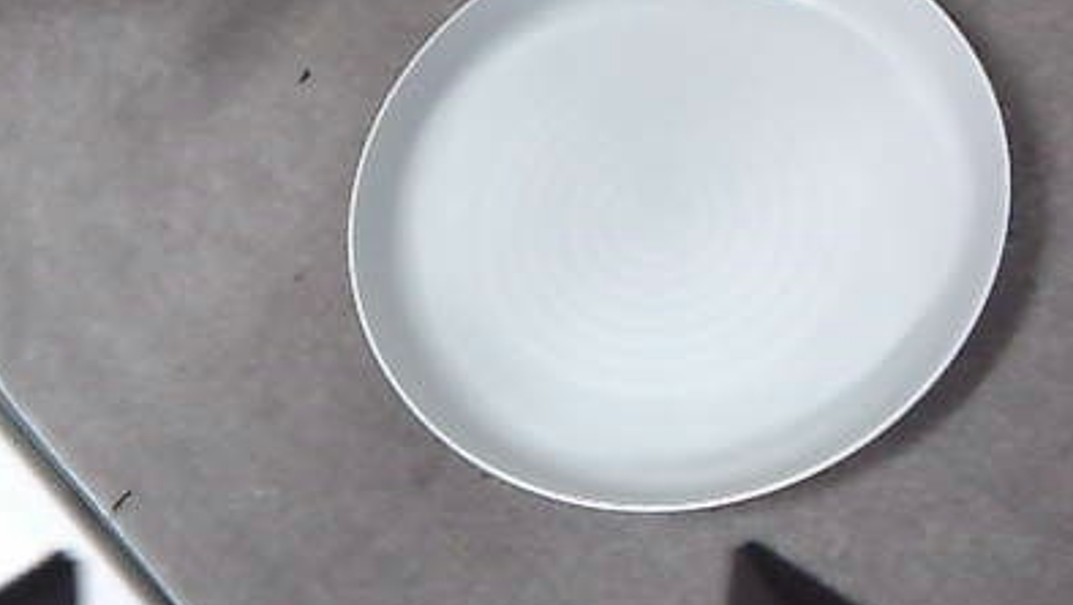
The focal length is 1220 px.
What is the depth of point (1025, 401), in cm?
31.5
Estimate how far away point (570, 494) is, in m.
0.33
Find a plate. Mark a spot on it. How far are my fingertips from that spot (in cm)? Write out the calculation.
Where the fingertips would meet: at (412, 585), depth ≈ 12.3 cm
Plate: at (682, 197), depth ≈ 36.5 cm
Ahead = object depth - fingertip depth = 36.5 - 12.3 = 24.2 cm
Right of the fingertips ≈ 8.2 cm
Down from the fingertips ≈ -5.7 cm
Total distance = √(ahead² + right² + down²) = √(24.2² + 8.2² + (-5.7)²) = 26.2 cm
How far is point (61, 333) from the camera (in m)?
0.43
